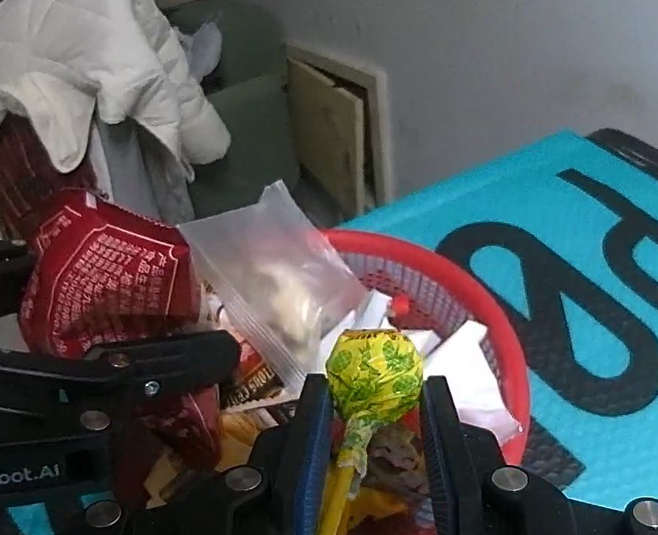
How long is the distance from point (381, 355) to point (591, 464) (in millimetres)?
152

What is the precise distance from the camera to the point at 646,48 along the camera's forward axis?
1.149 ft

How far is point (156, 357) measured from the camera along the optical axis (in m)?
0.128

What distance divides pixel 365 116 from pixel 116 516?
87.3 cm

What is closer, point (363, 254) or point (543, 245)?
point (363, 254)

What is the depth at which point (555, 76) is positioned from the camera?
0.474 meters

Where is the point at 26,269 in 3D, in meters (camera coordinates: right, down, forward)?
(-0.105, 0.001, 0.138)

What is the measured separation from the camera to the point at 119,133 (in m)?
0.572

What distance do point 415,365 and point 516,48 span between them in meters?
0.533

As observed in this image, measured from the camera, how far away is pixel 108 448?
0.289 ft

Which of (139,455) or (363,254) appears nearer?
(139,455)

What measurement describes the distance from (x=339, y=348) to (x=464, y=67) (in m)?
0.602

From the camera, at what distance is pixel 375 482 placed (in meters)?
0.147

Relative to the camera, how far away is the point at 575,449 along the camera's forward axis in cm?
19.2

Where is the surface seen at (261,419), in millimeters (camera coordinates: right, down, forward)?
(-24, 52, 154)

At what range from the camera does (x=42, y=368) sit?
0.325ft

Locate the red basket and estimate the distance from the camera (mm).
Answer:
(508, 349), 176 mm

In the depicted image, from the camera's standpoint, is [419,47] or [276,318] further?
[419,47]
